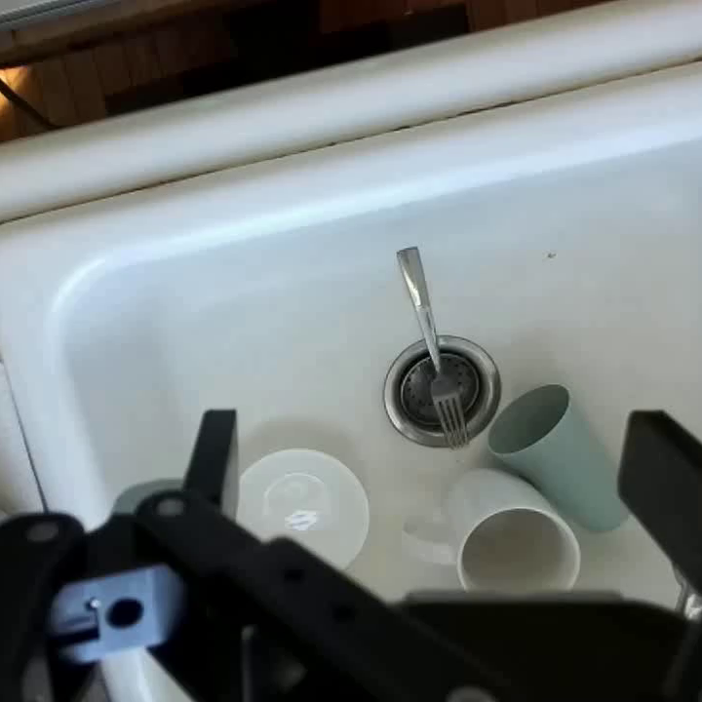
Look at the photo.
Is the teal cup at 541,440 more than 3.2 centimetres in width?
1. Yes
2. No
1.
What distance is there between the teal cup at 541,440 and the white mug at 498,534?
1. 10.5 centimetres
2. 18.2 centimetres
1.
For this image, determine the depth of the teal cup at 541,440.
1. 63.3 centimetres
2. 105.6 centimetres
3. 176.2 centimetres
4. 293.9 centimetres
1.
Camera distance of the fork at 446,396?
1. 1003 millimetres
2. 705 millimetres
2.
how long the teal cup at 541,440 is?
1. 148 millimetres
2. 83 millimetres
1.
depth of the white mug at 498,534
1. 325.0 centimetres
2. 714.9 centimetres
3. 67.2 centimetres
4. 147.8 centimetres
3.
